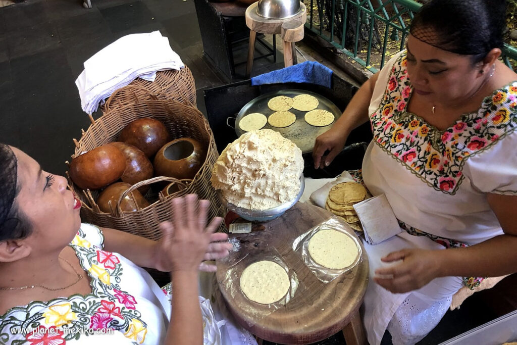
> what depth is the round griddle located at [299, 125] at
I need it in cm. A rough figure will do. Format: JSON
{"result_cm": 186}
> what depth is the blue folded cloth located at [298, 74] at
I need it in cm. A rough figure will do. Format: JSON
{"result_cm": 203}
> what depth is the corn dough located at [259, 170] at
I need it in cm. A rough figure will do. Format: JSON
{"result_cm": 123}
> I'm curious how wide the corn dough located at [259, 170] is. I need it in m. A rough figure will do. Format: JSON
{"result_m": 0.29}
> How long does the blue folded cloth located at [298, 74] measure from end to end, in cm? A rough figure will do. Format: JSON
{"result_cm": 39}
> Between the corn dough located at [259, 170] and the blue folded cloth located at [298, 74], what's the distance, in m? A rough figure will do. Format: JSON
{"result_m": 0.95}
